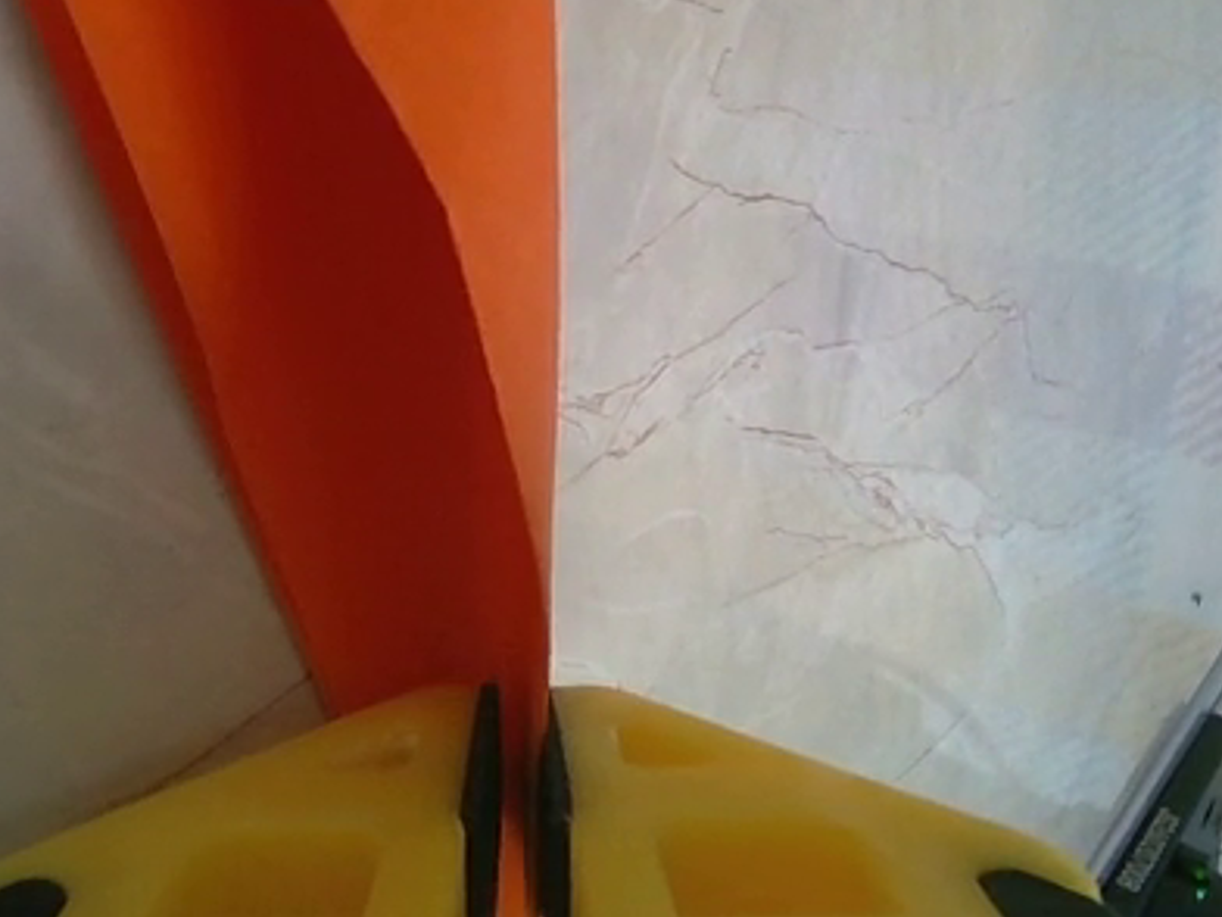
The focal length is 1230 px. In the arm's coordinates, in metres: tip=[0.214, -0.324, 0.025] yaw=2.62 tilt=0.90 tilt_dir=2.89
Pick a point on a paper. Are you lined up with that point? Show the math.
Paper: pixel (353, 129)
Spot straight below the gripper: (436, 709)
Offset right in the picture ≈ -0.009 m
Offset up in the picture ≈ 0.047 m
Picture right, in the arm's axes = (cos(yaw), sin(yaw)) = (cos(2.62), sin(2.62)) = (-0.867, 0.498)
Picture up, in the arm's axes = (-sin(yaw), cos(yaw)) = (-0.498, -0.867)
Move = offset right × picture right + offset up × picture up = -0.009 × (-0.867, 0.498) + 0.047 × (-0.498, -0.867) = (-0.016, -0.045) m
Target = tip + move = (0.214, -0.324) + (-0.016, -0.045) = (0.198, -0.369) m
Distance to move = √((-0.016)² + (-0.045)²) = 0.048 m
Lined up (within 0.02 m)? 0.048 ≥ 0.02, so no
